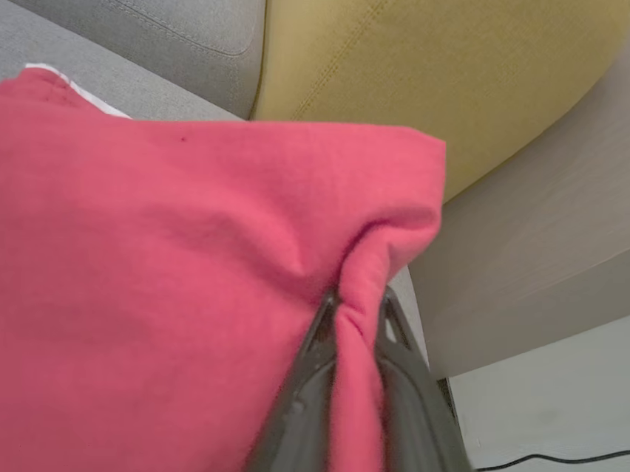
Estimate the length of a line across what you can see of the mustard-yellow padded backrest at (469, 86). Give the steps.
True size ≈ 39.7 cm
Edge pixels: (260, 86), (591, 86)
Apparent size = 591 − 260 = 331 px
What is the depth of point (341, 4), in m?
0.361
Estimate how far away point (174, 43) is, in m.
0.386
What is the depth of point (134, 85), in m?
0.282
